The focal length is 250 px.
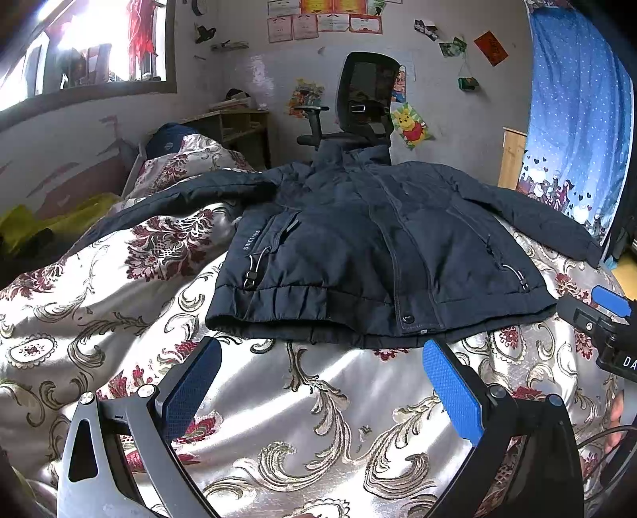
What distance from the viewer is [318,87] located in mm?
1596

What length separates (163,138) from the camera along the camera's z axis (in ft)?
2.494

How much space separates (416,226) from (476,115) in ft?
7.223

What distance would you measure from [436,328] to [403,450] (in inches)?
5.53

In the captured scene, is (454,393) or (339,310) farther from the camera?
(339,310)

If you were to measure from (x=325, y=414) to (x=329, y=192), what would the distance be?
17.98 inches

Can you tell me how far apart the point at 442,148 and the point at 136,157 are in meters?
2.274

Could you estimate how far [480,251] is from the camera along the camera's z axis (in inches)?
12.49

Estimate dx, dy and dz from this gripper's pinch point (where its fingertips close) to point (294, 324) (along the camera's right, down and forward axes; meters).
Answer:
(-0.022, 0.018, 0.091)

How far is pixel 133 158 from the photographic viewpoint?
0.735m

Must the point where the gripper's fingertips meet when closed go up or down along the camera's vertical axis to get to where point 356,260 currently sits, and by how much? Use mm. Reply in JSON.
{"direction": "up", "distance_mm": 43}

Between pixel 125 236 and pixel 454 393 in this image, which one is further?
pixel 125 236

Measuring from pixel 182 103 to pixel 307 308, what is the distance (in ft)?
5.043

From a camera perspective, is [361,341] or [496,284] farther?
[496,284]

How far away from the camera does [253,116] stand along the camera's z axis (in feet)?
4.554

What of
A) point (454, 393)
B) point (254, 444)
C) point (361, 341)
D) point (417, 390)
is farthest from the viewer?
point (361, 341)

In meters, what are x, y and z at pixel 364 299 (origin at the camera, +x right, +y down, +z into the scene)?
(0.048, 0.034, 0.256)

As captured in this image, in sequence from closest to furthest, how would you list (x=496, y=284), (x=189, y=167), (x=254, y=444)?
(x=254, y=444)
(x=496, y=284)
(x=189, y=167)

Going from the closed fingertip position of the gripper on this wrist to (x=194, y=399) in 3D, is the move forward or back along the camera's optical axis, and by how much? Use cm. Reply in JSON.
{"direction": "back", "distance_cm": 5.5}

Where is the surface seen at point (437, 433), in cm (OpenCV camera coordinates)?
(10.4, 14.6, 15.8)

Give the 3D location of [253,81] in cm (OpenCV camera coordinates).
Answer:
(-54.7, -155.6, 154.4)

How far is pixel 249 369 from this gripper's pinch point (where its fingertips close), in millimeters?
98

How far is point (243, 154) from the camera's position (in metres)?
1.924

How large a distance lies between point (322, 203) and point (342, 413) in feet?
1.278

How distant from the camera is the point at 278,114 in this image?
1743 millimetres

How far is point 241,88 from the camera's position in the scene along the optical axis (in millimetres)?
1572

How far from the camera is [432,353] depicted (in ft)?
0.328
